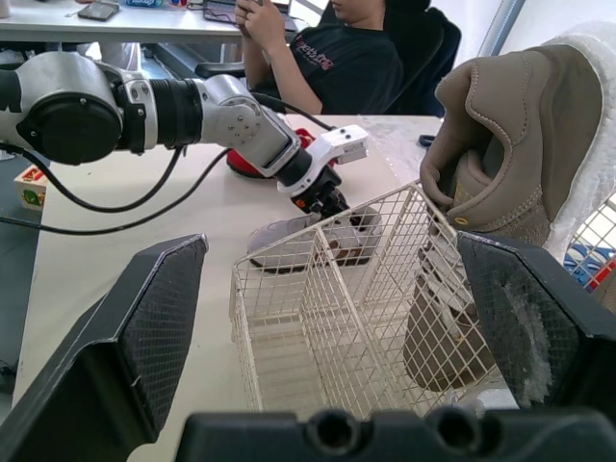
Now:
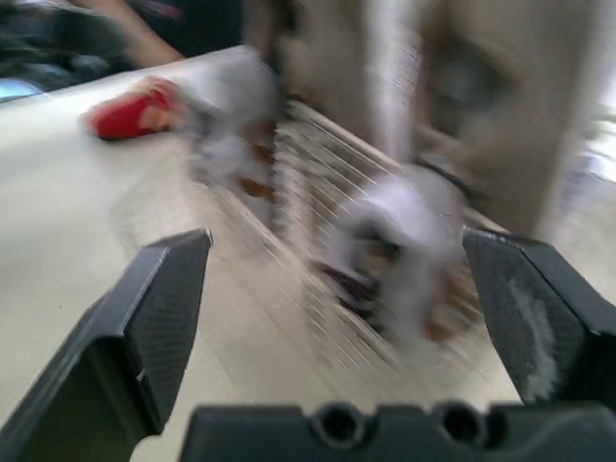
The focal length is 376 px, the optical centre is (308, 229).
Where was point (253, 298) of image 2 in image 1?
[331, 391]
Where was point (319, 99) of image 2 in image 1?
hidden
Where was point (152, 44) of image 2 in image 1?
[306, 90]
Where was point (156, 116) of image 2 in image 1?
hidden
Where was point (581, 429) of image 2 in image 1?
on the gripper
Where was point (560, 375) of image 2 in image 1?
on the gripper
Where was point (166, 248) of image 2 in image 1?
on the gripper
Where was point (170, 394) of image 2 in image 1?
on the gripper
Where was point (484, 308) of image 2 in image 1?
on the gripper
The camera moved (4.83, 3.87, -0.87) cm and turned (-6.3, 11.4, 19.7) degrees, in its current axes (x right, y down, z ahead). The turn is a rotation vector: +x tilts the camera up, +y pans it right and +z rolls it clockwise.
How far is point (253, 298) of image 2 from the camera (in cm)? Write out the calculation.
Same point in image 1: (331, 391)
Lens distortion: small
Without the rotation = (331, 391) rotated by (6.3, -11.4, -19.7) degrees = (302, 340)
Shift in x = 302 − 253 = 49 px
Pixels from centre = 302 − 308 = -6 px
Depth = (focal length × move right − pixels from centre × move ahead) / shift = (376 × 4.83 − (-6) × (-0.87)) / 49 = (1816.08 − 5.22) / 49 = 1810.86 / 49 = 37.0 cm
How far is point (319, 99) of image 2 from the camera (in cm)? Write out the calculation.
Same point in image 1: hidden, so can't triangulate
Estimated depth ≈ 24.7 cm
